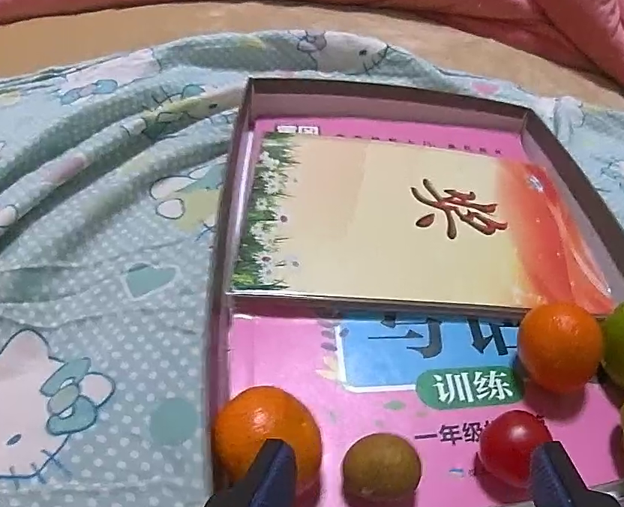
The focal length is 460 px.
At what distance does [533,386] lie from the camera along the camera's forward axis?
0.614 ft

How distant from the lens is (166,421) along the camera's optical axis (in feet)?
0.535

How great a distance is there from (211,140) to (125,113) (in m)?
0.077

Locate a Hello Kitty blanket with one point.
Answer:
(14, 341)

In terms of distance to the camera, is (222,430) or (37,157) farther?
(37,157)

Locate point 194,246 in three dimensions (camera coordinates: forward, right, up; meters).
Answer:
(0.231, -0.060, 0.005)

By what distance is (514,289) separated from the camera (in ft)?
0.715

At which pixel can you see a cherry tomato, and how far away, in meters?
(509, 445), 0.145 meters

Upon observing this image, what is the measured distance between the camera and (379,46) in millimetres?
393

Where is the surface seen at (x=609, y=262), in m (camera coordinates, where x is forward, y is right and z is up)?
(0.241, 0.180, 0.000)

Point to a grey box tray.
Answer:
[585, 175]

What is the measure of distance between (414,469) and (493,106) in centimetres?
30.1

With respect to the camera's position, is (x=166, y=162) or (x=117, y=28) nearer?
(x=166, y=162)

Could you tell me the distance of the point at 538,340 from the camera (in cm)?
17.4

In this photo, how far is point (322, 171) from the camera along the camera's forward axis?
275 millimetres

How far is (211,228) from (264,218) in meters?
0.029

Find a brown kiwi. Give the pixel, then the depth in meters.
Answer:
(381, 466), 0.140 meters

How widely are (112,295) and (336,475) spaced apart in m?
0.135

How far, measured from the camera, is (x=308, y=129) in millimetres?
329

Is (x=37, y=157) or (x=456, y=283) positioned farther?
(x=37, y=157)

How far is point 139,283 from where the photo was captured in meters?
0.216
